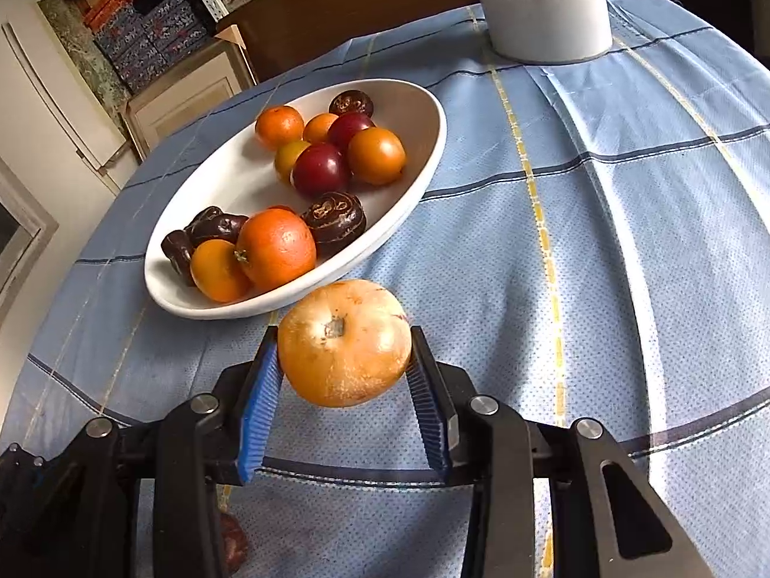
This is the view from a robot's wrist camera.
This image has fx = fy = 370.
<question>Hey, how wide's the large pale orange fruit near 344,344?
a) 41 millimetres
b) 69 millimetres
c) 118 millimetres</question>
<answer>a)</answer>
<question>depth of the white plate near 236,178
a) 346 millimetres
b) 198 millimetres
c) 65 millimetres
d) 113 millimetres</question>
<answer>a)</answer>
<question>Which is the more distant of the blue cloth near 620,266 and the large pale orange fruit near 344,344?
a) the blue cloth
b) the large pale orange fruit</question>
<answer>a)</answer>
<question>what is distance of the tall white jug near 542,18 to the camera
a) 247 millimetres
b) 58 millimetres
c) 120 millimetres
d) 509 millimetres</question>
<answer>a)</answer>
